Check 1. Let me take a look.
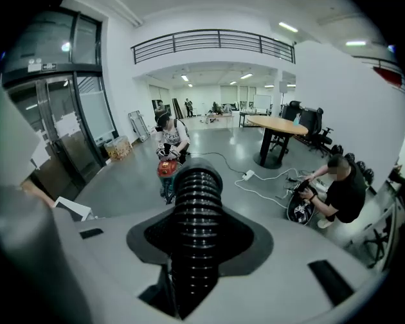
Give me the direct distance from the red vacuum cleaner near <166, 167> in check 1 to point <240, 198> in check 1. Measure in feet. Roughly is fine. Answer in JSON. {"estimate_ft": 3}
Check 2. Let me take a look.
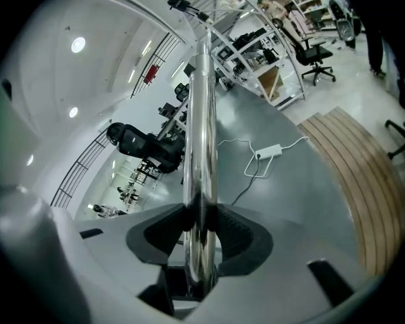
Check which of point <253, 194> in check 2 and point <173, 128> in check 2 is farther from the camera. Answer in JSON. {"estimate": "point <173, 128> in check 2"}
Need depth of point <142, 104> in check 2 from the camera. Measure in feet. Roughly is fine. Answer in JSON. {"estimate_ft": 12}
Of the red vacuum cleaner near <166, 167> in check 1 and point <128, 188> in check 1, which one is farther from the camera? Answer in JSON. {"estimate": "point <128, 188> in check 1"}
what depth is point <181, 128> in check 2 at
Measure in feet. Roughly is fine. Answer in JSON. {"estimate_ft": 4}
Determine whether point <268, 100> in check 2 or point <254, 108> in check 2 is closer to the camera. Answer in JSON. {"estimate": "point <268, 100> in check 2"}
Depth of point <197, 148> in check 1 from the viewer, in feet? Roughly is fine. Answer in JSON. {"estimate_ft": 8}
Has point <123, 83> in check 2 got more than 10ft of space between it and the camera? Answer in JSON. {"estimate": true}
